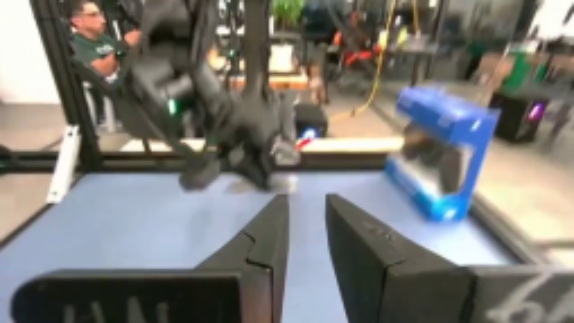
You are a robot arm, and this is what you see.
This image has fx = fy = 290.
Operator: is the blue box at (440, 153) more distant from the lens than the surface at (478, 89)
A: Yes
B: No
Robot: B: No
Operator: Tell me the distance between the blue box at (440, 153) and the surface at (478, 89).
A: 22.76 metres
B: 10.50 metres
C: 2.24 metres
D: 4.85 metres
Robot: D: 4.85 metres
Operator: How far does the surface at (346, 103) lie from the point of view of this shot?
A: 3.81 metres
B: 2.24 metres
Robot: A: 3.81 metres
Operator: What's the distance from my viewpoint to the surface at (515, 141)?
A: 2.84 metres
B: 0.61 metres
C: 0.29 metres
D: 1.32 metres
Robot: A: 2.84 metres
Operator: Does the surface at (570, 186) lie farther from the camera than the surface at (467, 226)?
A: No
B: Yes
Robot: B: Yes
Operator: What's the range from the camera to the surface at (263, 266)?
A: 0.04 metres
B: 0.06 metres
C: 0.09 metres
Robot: B: 0.06 metres
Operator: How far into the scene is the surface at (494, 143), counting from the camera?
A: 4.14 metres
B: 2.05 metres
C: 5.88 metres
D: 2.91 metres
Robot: D: 2.91 metres
